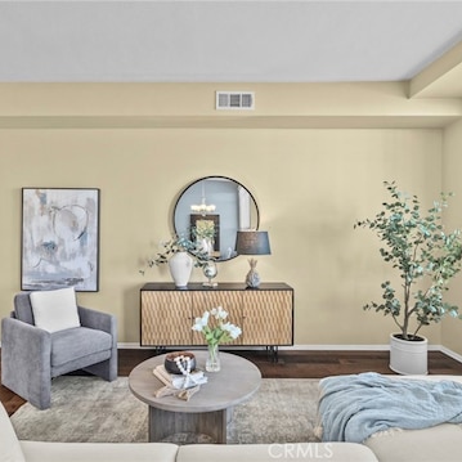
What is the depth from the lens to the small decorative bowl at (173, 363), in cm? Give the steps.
Edge pixels: (163, 363), (196, 363)
Actual size across the line of sight ≈ 20.0 cm
Size in the image = 196 - 163 = 33 px
Focal length ≈ 360 px
Depth = focal length · actual size / size in the image = 360 · 20.0 / 33 = 218.2 cm
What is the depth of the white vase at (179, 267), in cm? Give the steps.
Edge pixels: (180, 251), (180, 288)
Actual size across the line of sight ≈ 38.1 cm
Size in the image = 288 - 251 = 37 px
Depth = focal length · actual size / size in the image = 360 · 38.1 / 37 = 370.7 cm
